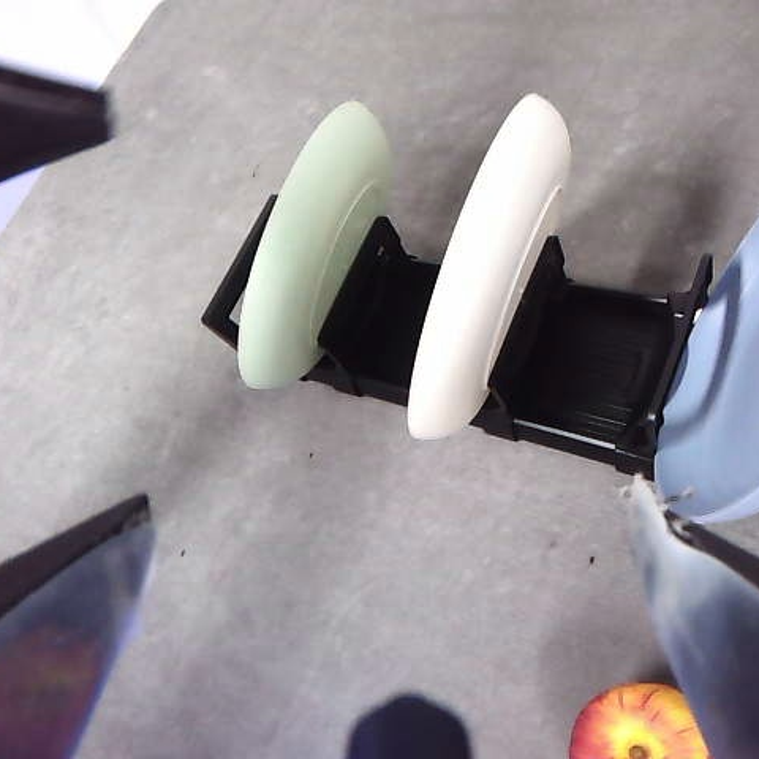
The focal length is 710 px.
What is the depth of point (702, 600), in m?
0.103
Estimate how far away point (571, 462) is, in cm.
44.9
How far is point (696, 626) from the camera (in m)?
0.104
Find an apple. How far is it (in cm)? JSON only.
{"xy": [639, 726], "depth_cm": 32.0}
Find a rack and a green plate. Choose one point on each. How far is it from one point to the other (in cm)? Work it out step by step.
Rack: at (592, 372), depth ≈ 46.0 cm
Green plate: at (315, 237), depth ≈ 39.9 cm
Offset in the image plane ≈ 18.7 cm
Depth offset = 46.0 - 39.9 = 6.1 cm
Total distance = sqrt(offset in the image plane^2 + depth offset^2) = sqrt(18.7^2 + 6.1^2) = 19.7 cm
